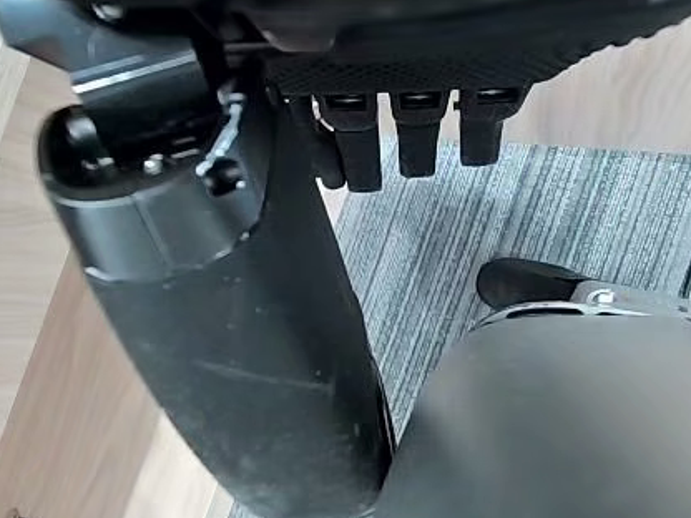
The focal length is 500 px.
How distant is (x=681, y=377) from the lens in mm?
119

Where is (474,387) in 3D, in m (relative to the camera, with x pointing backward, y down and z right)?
(-0.127, 0.032, 0.032)

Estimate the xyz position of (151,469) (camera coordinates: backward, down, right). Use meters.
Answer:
(-0.610, 0.243, -0.225)

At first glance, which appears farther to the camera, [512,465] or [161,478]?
[161,478]

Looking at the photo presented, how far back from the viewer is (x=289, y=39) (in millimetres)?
59

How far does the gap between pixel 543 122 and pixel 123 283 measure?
49.4 cm

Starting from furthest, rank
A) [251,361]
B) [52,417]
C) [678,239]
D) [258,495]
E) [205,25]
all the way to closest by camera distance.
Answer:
[52,417] → [678,239] → [258,495] → [251,361] → [205,25]

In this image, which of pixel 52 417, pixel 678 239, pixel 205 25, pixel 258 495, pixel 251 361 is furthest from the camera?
pixel 52 417

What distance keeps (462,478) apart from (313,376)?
4.3cm

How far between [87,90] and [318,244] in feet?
0.129

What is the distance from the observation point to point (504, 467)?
106 mm

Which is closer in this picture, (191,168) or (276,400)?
(191,168)

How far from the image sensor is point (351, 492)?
0.381 ft

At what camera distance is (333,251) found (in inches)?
3.51

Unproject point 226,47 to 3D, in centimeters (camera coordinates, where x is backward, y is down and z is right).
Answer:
(-6.4, -2.8, -1.5)

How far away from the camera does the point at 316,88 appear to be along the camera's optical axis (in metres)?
0.076

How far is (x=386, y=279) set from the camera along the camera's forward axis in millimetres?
621

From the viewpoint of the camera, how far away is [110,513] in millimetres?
623

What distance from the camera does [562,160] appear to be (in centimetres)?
55.7

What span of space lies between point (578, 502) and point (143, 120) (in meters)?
0.101

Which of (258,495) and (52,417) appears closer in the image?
(258,495)

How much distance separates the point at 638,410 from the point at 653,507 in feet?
0.073

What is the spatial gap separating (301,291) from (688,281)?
56.1cm
